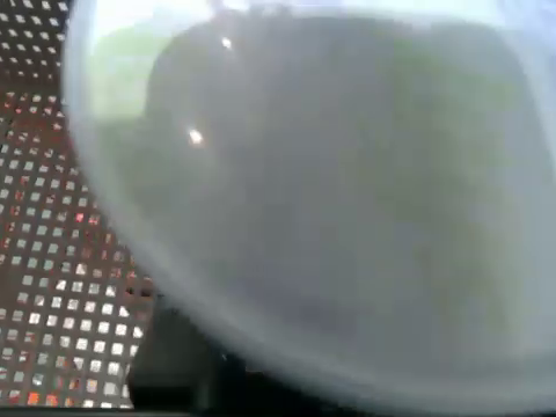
The estimated depth of the surface at 59,389 from the camera is 219 millimetres.
The surface at 56,239 appears at a camera distance of 239 millimetres.
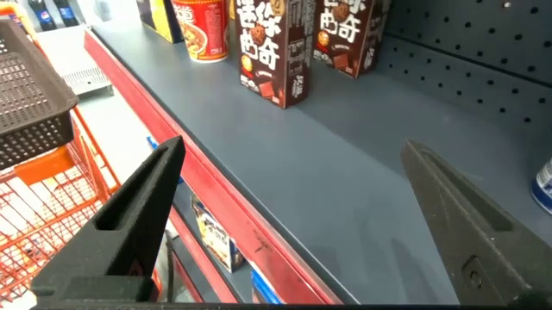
The estimated depth of the grey shelf board at 345,190 from the camera is 261 millimetres.
The surface at 262,15 appears at a camera distance of 296 millimetres.
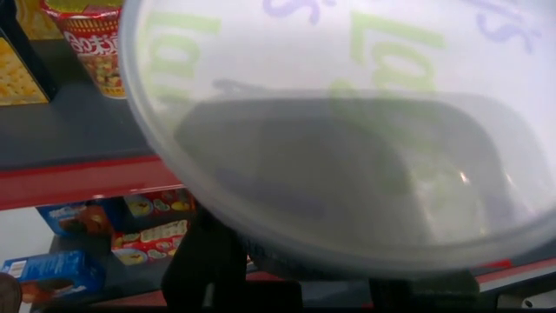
The estimated depth of the surface at 73,290 from the camera is 530 millimetres.
The surface at 144,151 appears at a camera distance of 291 millimetres.
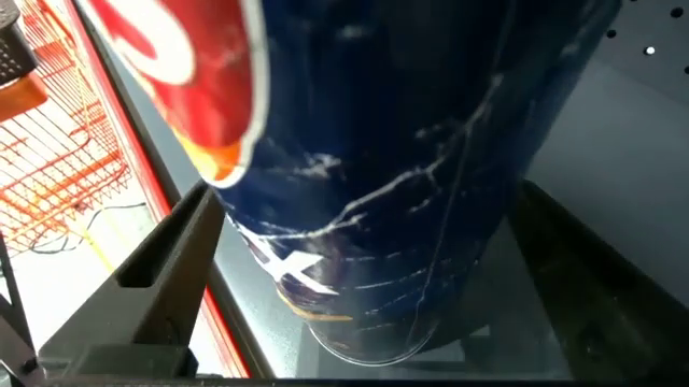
The estimated depth of the surface at 468,299 from the camera is 176 millimetres.
The surface at 59,263 appears at a camera distance of 1098 millimetres.
